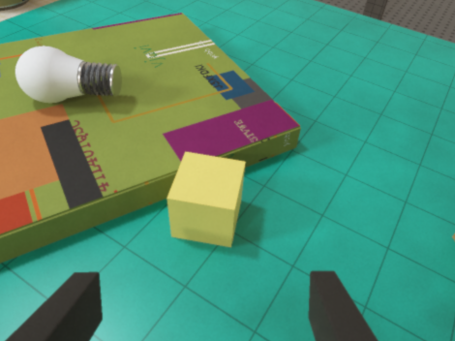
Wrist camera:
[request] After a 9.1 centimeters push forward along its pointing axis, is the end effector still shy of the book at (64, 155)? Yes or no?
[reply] No
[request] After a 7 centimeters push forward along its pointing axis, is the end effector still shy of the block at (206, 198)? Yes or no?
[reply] No
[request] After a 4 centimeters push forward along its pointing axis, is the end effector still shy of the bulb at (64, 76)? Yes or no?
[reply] Yes
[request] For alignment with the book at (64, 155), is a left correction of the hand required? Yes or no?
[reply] Yes
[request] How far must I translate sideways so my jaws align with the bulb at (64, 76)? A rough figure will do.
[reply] Roughly 3 inches left.
